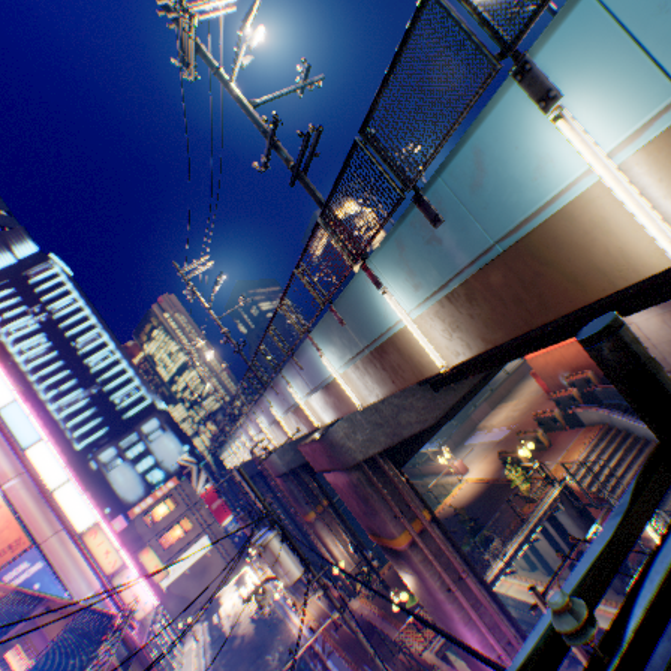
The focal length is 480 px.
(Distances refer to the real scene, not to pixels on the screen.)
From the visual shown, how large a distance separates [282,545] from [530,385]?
1091 inches

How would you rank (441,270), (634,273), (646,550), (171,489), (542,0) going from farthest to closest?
(171,489), (646,550), (441,270), (634,273), (542,0)

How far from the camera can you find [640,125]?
397cm

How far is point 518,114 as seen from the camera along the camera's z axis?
4.81 metres

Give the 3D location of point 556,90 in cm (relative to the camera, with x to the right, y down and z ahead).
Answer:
(217, -239, 433)

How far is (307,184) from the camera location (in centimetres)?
1034

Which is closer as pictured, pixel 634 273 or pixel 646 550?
pixel 634 273

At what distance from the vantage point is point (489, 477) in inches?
1133

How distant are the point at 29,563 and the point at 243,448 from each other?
1530 centimetres

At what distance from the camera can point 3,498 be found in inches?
1265

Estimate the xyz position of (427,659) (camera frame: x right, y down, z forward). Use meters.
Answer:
(3.49, 11.76, 18.68)

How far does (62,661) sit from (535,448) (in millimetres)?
23824

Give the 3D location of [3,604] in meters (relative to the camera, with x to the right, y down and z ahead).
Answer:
(-15.83, 12.75, 25.54)

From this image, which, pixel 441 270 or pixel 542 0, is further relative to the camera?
pixel 441 270

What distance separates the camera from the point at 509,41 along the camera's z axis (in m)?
4.29

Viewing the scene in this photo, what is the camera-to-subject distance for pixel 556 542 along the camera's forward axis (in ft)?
86.1

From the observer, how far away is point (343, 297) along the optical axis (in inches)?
419

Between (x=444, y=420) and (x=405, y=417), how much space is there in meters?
2.66

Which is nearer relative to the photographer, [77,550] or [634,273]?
[634,273]

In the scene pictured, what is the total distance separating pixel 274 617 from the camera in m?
35.9

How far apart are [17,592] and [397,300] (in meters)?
29.7

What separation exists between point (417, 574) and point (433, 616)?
2.83 meters

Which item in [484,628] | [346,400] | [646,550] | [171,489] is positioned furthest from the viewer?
[171,489]
